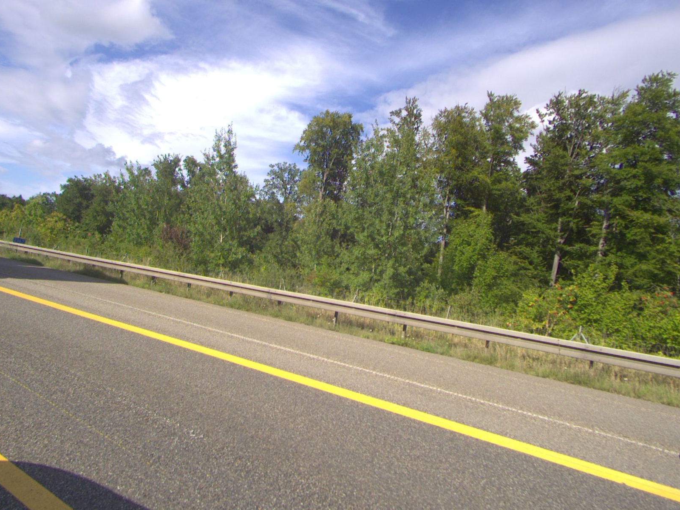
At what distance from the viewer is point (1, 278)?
38.5ft

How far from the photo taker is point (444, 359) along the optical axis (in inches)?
341

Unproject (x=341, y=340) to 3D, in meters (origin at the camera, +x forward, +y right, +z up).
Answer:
(9.25, 0.02, -1.81)

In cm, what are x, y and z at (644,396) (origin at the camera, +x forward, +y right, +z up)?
(786, 551, -247)

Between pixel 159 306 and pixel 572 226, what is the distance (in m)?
48.3

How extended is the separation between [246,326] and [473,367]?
481 cm

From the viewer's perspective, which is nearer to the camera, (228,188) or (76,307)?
(76,307)

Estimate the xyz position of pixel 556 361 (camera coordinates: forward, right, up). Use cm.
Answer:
(924, 464, -220)

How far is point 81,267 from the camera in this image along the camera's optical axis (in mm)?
17243

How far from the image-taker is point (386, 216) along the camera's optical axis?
20956mm

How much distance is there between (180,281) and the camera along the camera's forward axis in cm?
1426

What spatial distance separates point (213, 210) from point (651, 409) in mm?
24954

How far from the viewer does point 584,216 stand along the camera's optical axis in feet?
181

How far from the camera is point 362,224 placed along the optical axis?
24.1 meters

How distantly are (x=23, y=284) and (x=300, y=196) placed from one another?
69136 millimetres

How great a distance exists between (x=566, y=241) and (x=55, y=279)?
50.7 metres

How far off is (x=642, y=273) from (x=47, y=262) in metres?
45.1

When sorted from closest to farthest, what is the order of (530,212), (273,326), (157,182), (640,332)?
1. (273,326)
2. (640,332)
3. (157,182)
4. (530,212)

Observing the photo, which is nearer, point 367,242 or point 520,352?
point 520,352

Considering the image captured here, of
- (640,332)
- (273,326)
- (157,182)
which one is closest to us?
(273,326)

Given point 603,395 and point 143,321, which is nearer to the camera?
point 603,395

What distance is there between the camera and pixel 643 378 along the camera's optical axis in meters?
8.54

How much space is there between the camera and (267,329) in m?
9.40
